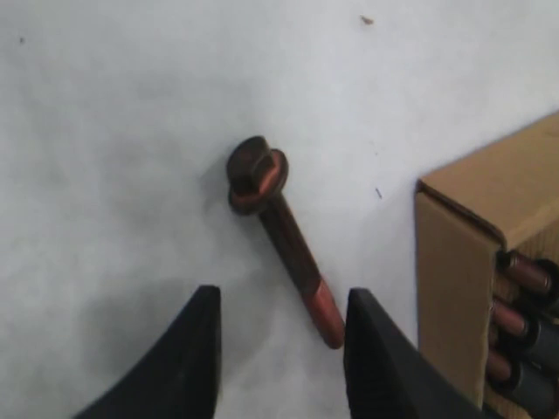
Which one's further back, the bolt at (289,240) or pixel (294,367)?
pixel (294,367)
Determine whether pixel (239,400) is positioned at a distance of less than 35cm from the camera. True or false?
True.
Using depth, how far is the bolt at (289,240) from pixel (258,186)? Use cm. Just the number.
2.1
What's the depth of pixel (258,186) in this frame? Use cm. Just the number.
10.8
